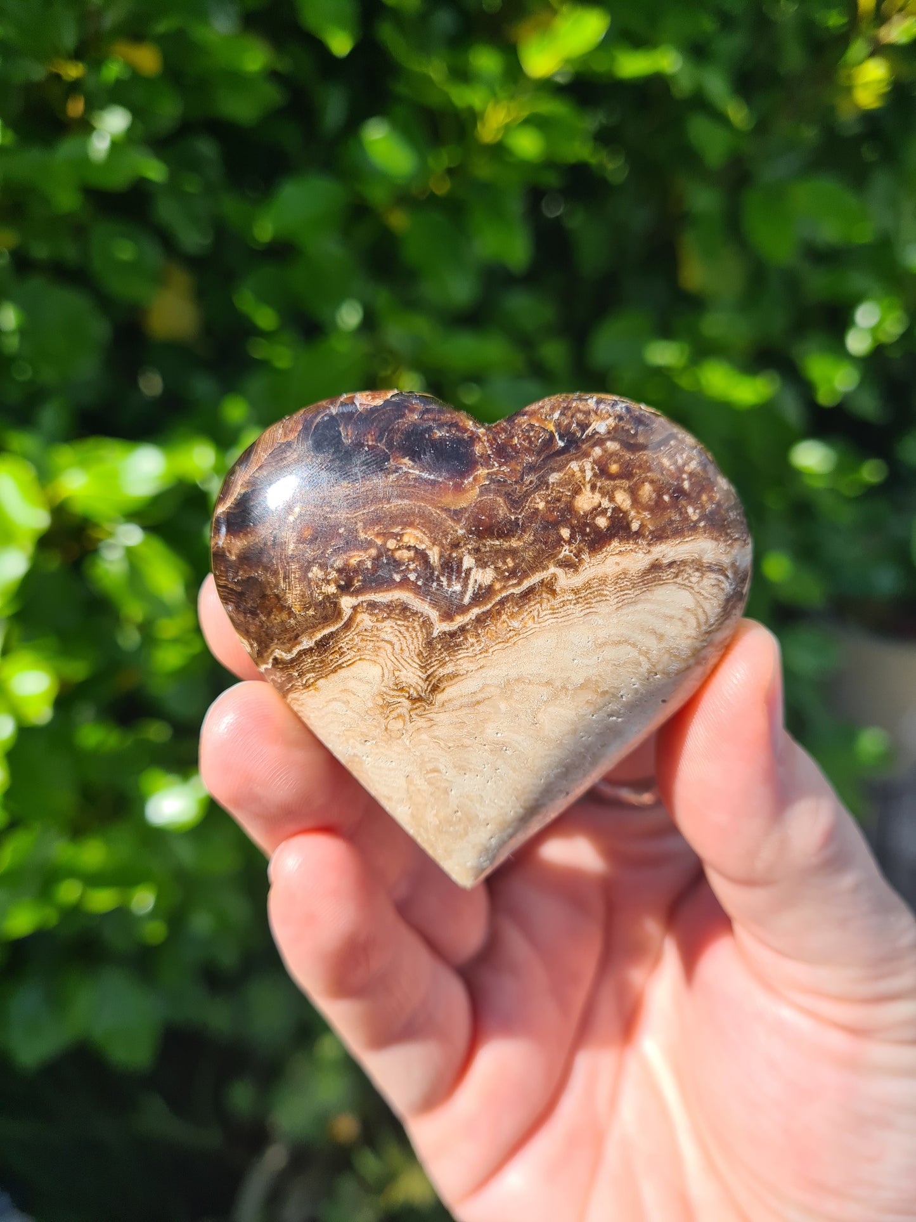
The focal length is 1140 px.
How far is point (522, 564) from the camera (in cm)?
16.0
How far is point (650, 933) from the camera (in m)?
0.211
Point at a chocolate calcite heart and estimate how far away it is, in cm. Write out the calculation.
Position in the image: (480, 597)
Opposite edges: (216, 585), (740, 607)
Apparent size = √((740 - 216)² + (607 - 585)²) = 524 px
True size ≈ 7.4 cm
Depth = focal length · true size / apparent size = 1140 · 7.4 / 524 = 16.1 cm
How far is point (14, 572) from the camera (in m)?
0.170
